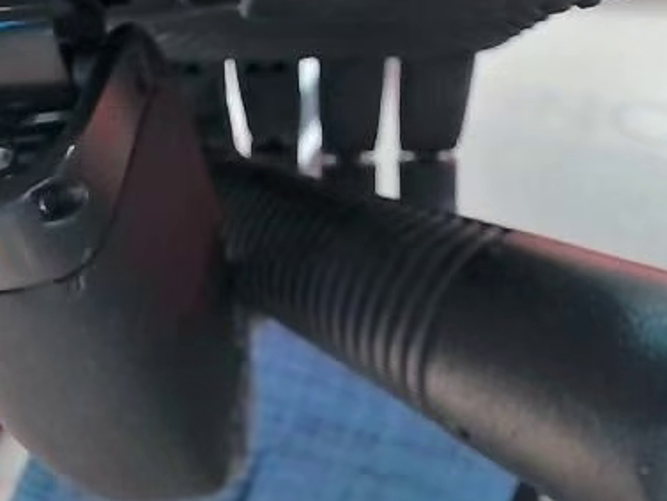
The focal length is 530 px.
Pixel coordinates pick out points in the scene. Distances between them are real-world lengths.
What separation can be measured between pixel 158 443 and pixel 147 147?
0.04 meters

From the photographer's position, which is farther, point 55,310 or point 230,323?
point 230,323

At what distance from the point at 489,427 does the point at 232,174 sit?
6.3 cm

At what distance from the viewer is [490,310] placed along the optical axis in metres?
0.07

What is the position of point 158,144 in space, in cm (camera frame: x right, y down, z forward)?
(-2.2, -1.4, 6.6)

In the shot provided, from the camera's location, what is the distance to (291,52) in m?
0.08

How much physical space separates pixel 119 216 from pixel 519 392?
52 millimetres

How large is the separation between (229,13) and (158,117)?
1.5 cm

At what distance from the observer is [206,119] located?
0.364ft

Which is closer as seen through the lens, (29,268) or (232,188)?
(29,268)

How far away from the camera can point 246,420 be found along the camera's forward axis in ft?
0.31

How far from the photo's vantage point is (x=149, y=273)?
66 mm

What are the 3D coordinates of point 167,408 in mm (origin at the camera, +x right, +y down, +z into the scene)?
(-24, 23, 76)

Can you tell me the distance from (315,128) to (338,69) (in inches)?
0.67

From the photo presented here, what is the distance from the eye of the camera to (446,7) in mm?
65

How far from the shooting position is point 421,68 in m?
0.11

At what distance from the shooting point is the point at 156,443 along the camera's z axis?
0.08 meters

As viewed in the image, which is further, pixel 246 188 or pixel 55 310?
pixel 246 188

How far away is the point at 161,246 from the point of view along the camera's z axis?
2.66 inches

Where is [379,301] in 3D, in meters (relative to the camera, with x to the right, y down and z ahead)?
(0.006, 0.007, 0.075)

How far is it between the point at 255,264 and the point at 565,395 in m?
0.05
